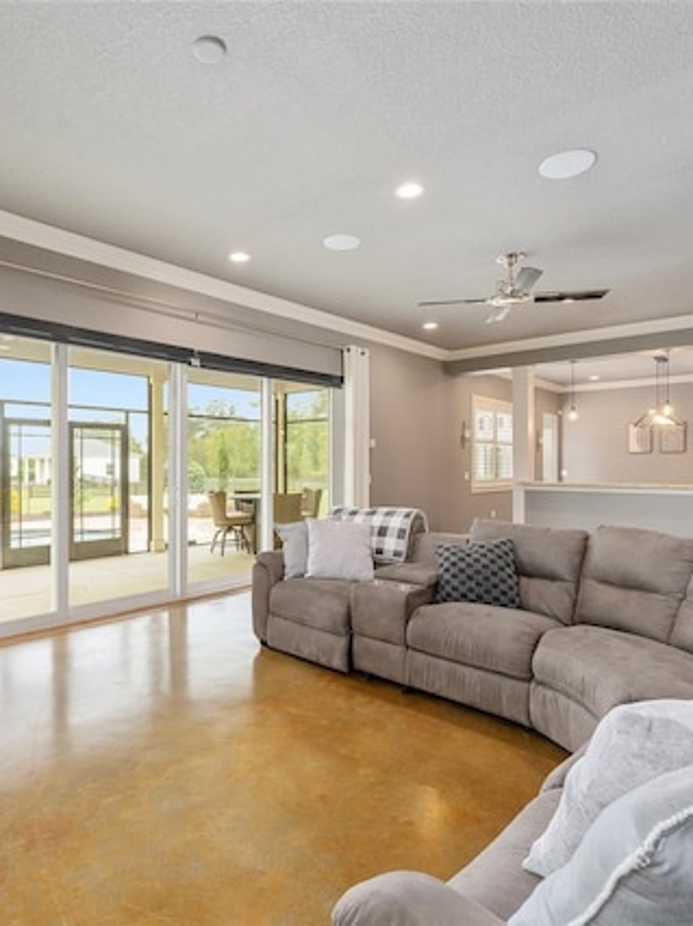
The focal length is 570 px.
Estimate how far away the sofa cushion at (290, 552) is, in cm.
396.0
